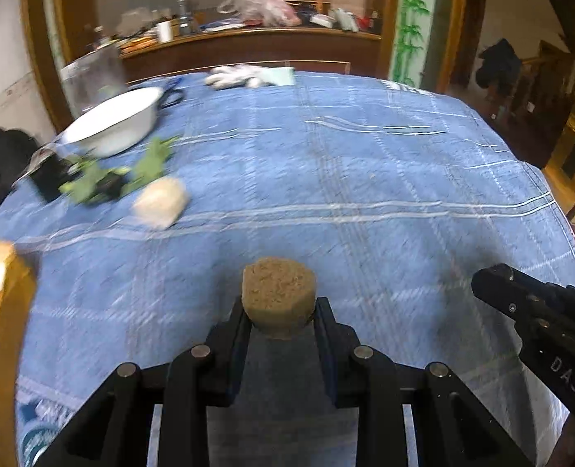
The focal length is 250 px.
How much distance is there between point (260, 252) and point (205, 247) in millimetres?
38

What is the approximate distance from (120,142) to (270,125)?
0.177 metres

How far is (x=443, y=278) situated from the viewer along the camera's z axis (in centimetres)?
15.4

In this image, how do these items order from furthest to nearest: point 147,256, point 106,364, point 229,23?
1. point 229,23
2. point 147,256
3. point 106,364

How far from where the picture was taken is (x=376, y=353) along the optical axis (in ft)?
0.242

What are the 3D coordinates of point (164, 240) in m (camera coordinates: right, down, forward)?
(-0.089, 0.005, 0.169)

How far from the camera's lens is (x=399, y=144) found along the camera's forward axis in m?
0.262

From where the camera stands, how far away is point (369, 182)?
214 mm

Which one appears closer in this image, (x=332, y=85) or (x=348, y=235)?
(x=348, y=235)

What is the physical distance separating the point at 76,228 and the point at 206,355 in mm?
204

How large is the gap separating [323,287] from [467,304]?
10.6cm

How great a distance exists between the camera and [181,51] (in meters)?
0.551

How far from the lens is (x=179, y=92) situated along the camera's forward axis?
36.4 cm

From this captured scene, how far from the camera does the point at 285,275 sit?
0.105 m

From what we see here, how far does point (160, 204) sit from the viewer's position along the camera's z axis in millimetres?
163

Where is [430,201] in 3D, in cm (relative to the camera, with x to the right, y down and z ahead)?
(12.9, -2.9, 20.2)

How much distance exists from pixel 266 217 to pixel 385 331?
4.41 inches

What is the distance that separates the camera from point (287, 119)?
0.282m

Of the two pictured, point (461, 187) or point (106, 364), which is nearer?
point (106, 364)

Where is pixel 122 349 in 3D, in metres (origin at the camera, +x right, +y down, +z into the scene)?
(-0.099, 0.069, 0.117)

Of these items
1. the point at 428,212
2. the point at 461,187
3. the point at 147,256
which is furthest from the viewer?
the point at 461,187

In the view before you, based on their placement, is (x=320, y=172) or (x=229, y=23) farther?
(x=229, y=23)

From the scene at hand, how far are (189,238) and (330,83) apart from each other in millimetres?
350
